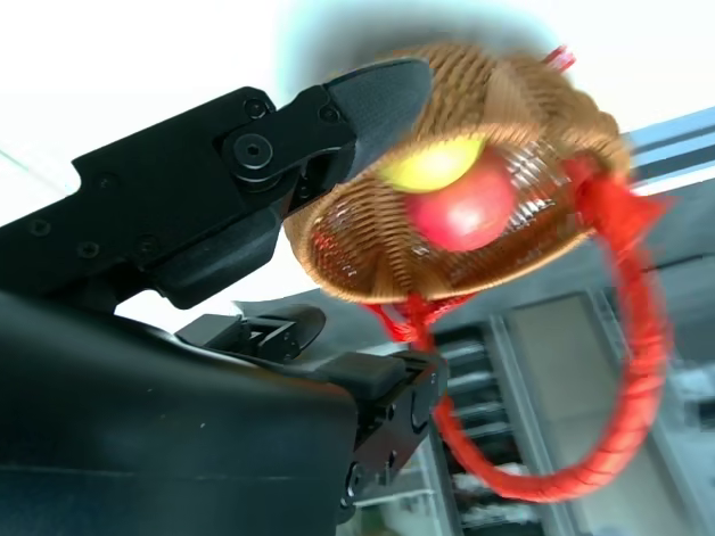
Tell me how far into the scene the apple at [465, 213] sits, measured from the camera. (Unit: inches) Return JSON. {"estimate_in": 10.4}
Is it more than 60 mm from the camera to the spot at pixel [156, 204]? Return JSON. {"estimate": true}
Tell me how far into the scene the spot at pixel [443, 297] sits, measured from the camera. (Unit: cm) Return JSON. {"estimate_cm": 33.4}
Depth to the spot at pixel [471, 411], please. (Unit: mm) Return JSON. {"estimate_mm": 3158}
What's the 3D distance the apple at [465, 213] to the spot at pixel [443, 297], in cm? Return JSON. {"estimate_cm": 8.9}
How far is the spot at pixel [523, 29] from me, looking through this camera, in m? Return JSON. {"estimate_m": 0.255}
